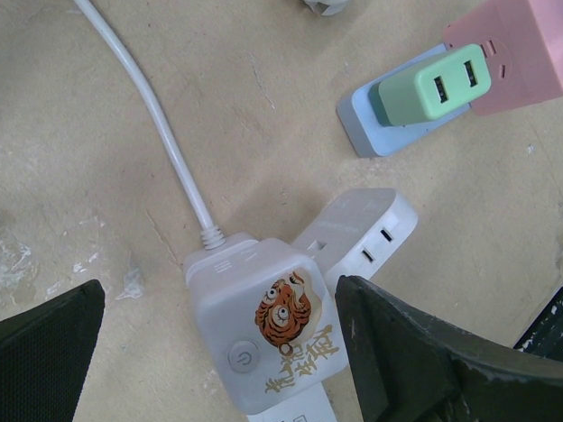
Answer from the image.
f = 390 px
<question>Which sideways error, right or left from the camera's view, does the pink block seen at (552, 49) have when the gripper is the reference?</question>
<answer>right</answer>
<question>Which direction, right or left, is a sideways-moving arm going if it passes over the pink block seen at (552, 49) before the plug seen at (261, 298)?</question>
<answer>left</answer>
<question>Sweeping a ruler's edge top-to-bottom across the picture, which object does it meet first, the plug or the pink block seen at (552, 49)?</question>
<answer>the pink block</answer>
